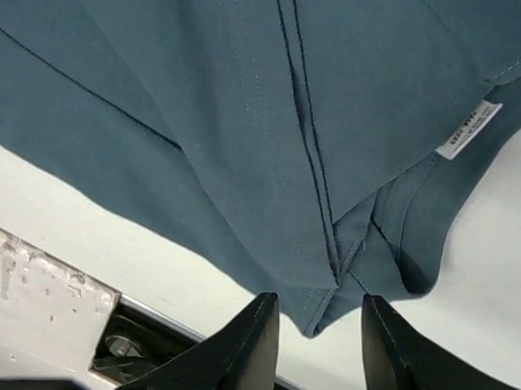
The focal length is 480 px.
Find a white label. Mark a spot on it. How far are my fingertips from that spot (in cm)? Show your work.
Where the fingertips would meet: at (318, 301), depth: about 14.9 cm
White label: at (485, 112), depth: about 18.0 cm
Forward = object depth - fingertip depth = 18.0 - 14.9 = 3.1 cm
Right of the fingertips: about 6.3 cm
Down from the fingertips: about -6.7 cm
Straight-line distance = sqrt(forward^2 + right^2 + down^2) = sqrt(3.1^2 + 6.3^2 + (-6.7)^2) = 9.7 cm
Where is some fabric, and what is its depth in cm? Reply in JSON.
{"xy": [254, 103], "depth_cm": 20.1}
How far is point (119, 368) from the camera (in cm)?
36.1
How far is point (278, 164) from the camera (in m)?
0.216
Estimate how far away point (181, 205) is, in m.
0.245
